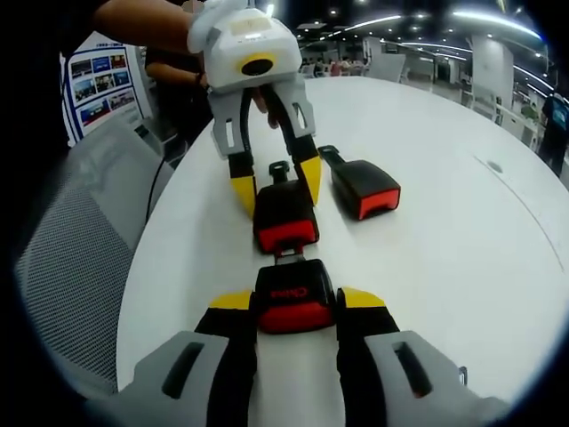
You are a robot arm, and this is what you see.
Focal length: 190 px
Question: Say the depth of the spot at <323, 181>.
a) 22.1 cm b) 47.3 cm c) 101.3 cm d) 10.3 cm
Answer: a

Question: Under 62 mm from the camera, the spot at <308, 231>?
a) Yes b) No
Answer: b

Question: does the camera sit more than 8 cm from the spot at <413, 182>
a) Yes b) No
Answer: a

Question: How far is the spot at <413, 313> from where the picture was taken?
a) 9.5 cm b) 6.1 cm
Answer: a

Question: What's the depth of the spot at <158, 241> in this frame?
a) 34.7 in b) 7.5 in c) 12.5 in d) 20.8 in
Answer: b

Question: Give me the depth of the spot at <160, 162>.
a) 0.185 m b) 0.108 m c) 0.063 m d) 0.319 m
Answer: d

